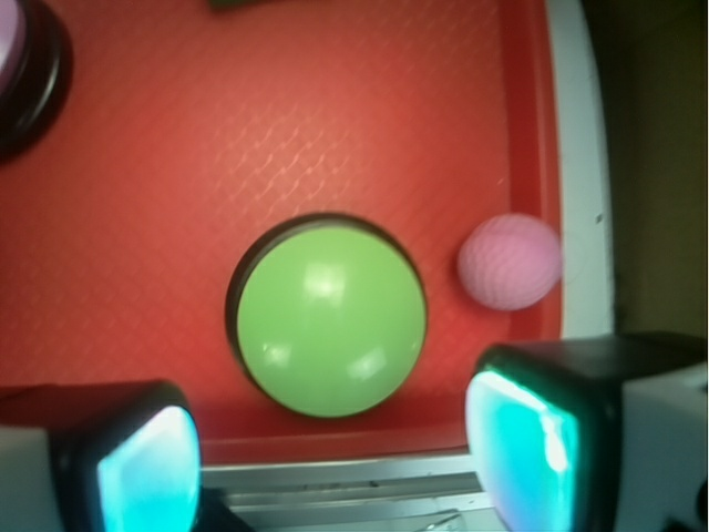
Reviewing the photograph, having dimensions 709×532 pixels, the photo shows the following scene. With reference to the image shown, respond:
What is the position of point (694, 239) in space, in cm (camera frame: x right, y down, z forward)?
(16.9, -1.5, 15.6)

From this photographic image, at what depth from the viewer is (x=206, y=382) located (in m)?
0.167

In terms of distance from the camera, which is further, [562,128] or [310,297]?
[562,128]

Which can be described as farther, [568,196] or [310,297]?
[568,196]

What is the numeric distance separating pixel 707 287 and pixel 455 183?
12.8cm

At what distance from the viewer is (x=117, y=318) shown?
0.164m

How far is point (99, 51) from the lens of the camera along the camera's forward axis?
0.163 m

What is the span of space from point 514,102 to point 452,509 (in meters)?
0.202

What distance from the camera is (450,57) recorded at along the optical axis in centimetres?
18.3

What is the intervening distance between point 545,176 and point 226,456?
0.643 ft

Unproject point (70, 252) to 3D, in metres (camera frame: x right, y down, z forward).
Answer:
(-0.123, -0.009, 0.162)

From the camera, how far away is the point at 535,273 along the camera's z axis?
143 mm

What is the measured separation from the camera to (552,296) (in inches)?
6.32

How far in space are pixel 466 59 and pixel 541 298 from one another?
12.7cm

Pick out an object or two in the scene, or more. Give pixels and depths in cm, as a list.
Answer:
- green button (329, 316): 13.6 cm
- pink ball (510, 261): 14.3 cm

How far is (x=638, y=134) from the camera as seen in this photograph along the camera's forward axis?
174 millimetres

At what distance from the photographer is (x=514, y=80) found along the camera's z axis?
0.585ft
